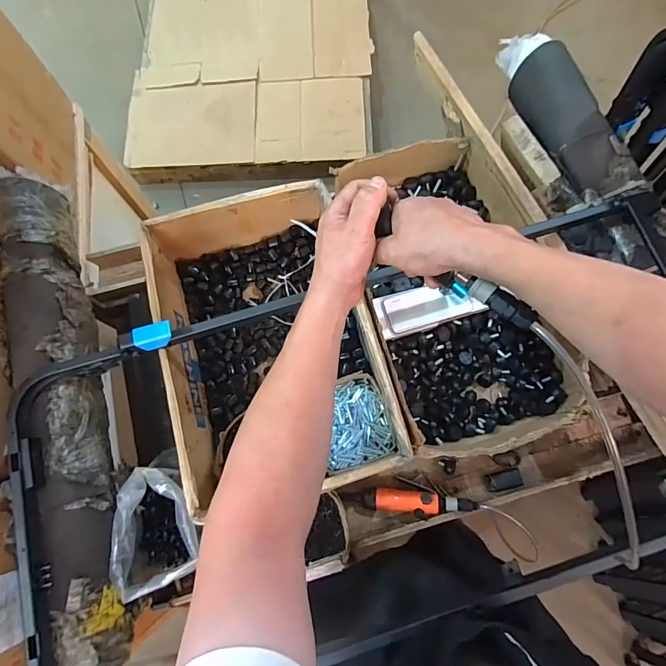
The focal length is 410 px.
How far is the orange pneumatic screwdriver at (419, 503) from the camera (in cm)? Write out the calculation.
Opposite edges: (341, 494), (476, 510)
Actual size parallel to the image plane ≈ 25.8 cm
Size in the image = √((476 − 341)² + (510 − 494)²) = 136 px
Depth = focal length × actual size ÷ size in the image = 410 × 25.8 ÷ 136 = 77.8 cm
